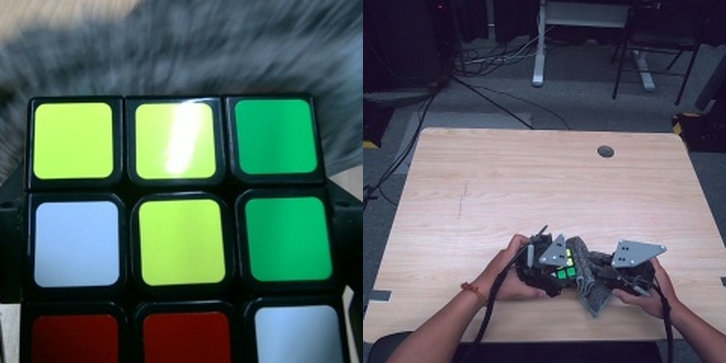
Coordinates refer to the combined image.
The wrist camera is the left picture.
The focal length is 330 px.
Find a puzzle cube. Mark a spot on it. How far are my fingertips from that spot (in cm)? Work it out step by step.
Where the fingertips would meet: pixel (165, 187), depth ≈ 11.2 cm
Puzzle cube: pixel (179, 227), depth ≈ 7.4 cm
Forward = object depth - fingertip depth = 7.4 - 11.2 = -3.8 cm
Right of the fingertips ≈ 0.0 cm
Down from the fingertips ≈ 0.8 cm
Total distance = √(forward² + right² + down²) = √((-3.8)² + 0.0² + 0.8²) = 3.9 cm
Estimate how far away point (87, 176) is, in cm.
7.7
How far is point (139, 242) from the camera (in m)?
0.074
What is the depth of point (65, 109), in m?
0.081
